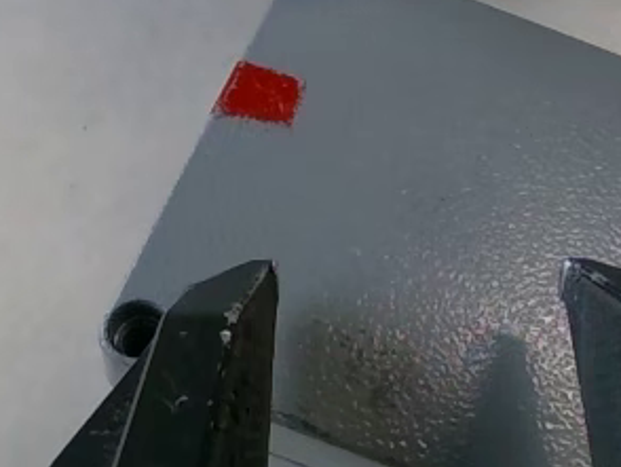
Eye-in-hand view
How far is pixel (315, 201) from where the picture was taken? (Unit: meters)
Pixel (315, 201) sits about 0.120m away.

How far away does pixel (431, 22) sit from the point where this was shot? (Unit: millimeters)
Close to 127mm.

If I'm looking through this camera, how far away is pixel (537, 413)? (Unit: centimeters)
Looks like 10.7cm.

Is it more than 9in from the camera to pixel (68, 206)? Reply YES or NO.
NO

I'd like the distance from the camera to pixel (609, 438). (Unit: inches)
Estimated at 3.3in.

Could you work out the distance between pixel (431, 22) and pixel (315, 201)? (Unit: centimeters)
Close to 3.4cm.

